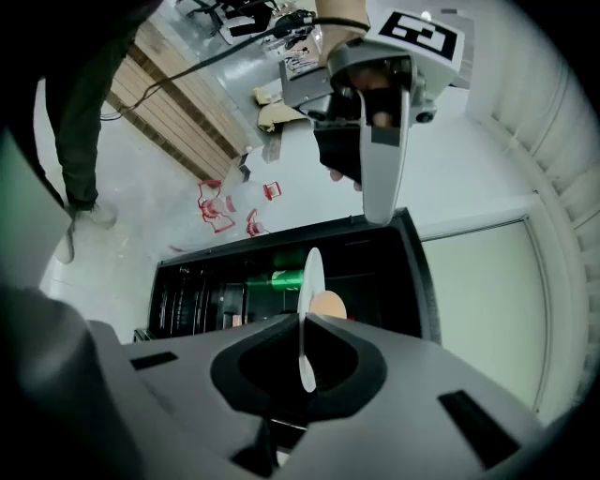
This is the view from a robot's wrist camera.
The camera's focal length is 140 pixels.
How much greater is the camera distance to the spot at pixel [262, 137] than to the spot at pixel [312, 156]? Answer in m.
0.206 metres

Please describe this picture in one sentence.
A wide fisheye view shows a grey gripper over an open black container with a green item inside, while another gripper-like device with a black-and-white marker is held above and a person stands to the left.

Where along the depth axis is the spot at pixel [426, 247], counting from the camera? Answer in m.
0.718 metres

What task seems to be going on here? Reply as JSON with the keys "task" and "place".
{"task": "handling a thin white object with a gripper", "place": "over an open black container"}

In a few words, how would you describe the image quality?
Wide-angle distortion, dark corners, slightly soft

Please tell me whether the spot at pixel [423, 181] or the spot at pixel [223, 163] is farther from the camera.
the spot at pixel [223, 163]

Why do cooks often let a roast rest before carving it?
Resting helps the meat hold on to more of its juices when it is cut.

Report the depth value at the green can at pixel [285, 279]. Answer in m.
0.429 metres

